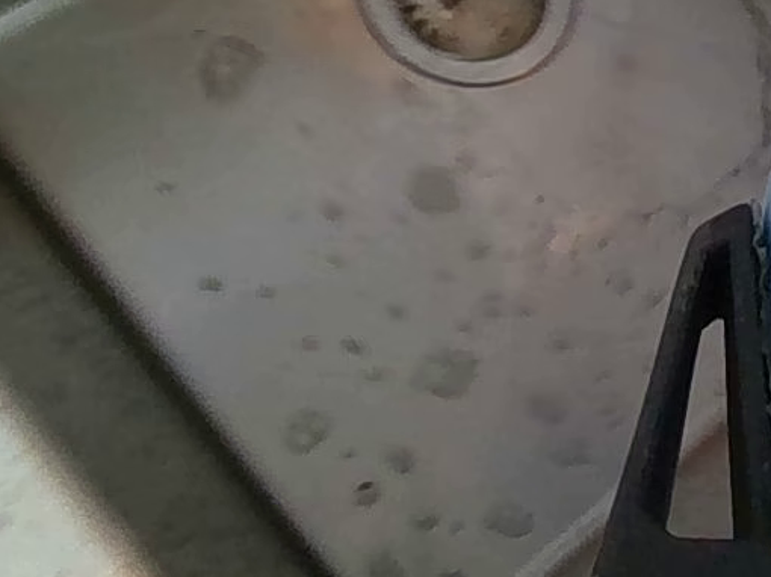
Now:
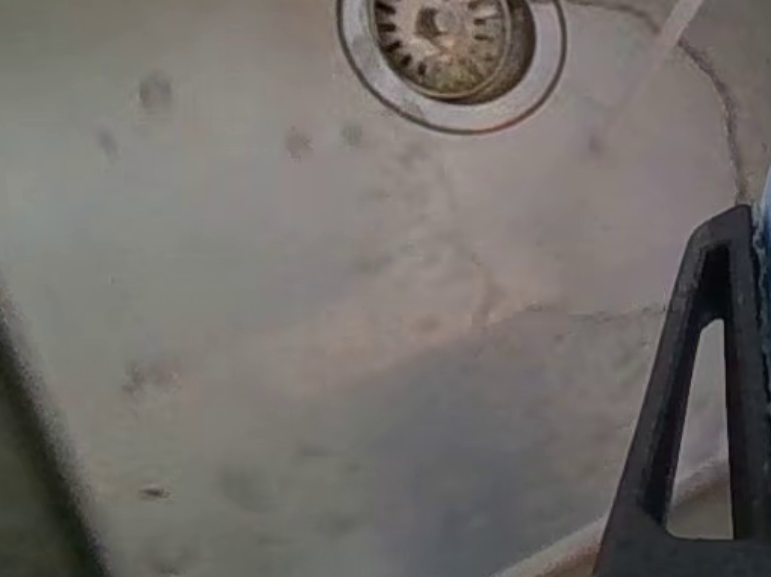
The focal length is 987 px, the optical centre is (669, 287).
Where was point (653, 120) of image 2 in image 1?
[674, 25]
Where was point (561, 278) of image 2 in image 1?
[625, 191]
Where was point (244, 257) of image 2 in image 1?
[337, 241]
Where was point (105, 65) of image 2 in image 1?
[176, 106]
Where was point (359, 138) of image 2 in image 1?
[409, 111]
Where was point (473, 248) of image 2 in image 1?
[537, 184]
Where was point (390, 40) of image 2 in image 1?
[415, 18]
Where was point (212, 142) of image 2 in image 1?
[284, 148]
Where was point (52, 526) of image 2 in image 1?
[238, 502]
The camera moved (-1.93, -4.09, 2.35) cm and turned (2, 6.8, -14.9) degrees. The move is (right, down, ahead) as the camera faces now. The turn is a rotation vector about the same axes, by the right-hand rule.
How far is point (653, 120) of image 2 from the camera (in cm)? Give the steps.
Match in image 1: (674, 25)
Lens distortion: small
With the camera's turn undone = (674, 25) rotated by (-2, -6.8, 14.9) degrees = (621, 56)
Shift in y = 56 - 120 = -64 px
Pixels from centre = 56 - 287 = -231 px
Depth = (focal length · move down - pixels from centre · move ahead) / shift = (987 · (-4.09) - (-231) · 2.35) / (-64) = (-4036.83 - (-542.85)) / (-64) = -3493.98 / (-64) = 54.6 cm
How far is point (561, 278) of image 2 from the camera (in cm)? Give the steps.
Match in image 1: (625, 191)
Lens distortion: small
With the camera's turn undone = (625, 191) rotated by (-2, -6.8, 14.9) degrees = (530, 201)
Shift in y = 201 - 278 = -77 px
Pixels from centre = 201 - 287 = -86 px
Depth = (focal length · move down - pixels from centre · move ahead) / shift = (987 · (-4.09) - (-86) · 2.35) / (-77) = (-4036.83 - (-202.1)) / (-77) = -3834.73 / (-77) = 49.8 cm
